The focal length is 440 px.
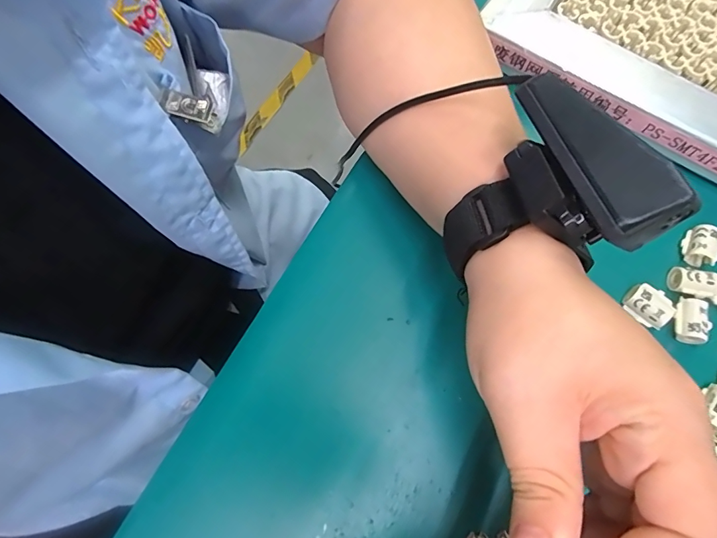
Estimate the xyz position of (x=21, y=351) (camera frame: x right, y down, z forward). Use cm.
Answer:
(-13.1, 3.2, 17.8)

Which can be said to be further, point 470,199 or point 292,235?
point 292,235

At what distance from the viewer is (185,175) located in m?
0.224

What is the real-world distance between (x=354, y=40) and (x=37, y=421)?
0.237 m

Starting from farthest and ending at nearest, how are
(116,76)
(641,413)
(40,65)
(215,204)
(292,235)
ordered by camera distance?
(292,235), (215,204), (116,76), (40,65), (641,413)

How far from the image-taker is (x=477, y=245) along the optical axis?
17.2 centimetres

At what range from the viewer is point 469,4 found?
23.9 cm

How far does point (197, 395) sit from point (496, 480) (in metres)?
0.184

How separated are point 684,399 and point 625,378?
0.59 inches

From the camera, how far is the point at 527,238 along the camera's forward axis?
161 mm

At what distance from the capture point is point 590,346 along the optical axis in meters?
0.131

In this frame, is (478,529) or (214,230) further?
(214,230)

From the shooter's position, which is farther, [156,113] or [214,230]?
[214,230]

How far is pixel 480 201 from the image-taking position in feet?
0.584

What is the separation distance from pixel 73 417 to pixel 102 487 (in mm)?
188

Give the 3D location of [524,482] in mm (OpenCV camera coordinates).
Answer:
(52, 67, 133)

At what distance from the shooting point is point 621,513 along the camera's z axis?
14.3 cm

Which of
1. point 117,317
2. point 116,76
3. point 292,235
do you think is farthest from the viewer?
point 292,235

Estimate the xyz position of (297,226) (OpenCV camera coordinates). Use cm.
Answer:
(-6.4, -4.5, 47.4)

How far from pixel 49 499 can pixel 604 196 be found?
1.011ft

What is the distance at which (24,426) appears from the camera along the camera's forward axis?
7.90 inches

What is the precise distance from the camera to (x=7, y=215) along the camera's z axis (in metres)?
0.172

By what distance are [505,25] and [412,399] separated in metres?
0.234
